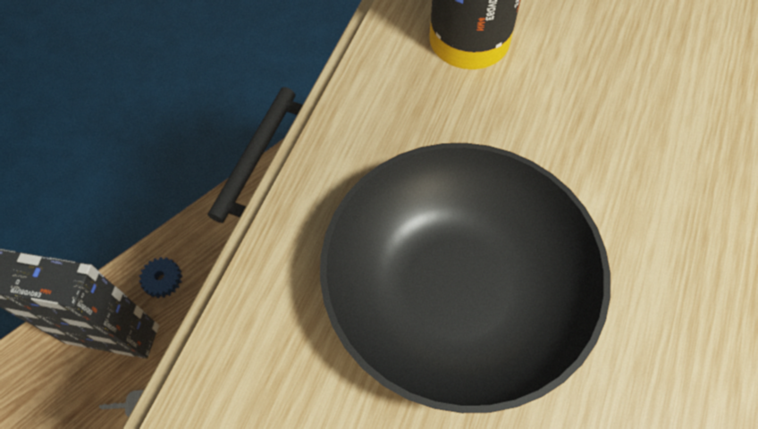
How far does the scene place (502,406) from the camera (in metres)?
0.254

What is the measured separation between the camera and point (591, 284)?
0.934ft

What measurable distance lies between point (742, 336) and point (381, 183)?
0.185 meters

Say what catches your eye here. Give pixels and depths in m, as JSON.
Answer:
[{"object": "bowl", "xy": [465, 278], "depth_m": 0.309}, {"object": "gear", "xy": [156, 272], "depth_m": 0.699}]

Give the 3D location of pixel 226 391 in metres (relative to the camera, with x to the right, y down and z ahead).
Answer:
(-0.070, 0.081, 0.291)

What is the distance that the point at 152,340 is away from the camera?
2.203 feet

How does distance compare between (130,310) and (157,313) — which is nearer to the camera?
(130,310)

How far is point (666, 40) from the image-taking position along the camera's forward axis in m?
0.379

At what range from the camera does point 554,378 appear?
26.0cm

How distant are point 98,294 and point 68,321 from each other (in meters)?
0.049

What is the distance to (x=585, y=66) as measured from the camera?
371 mm

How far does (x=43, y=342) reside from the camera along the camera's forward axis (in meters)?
0.677

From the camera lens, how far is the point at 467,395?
26.9cm

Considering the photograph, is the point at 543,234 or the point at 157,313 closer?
the point at 543,234

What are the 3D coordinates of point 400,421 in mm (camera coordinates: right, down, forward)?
(9, 93, 284)

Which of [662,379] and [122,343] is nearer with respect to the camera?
[662,379]

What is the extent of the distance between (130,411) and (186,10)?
4.695 ft
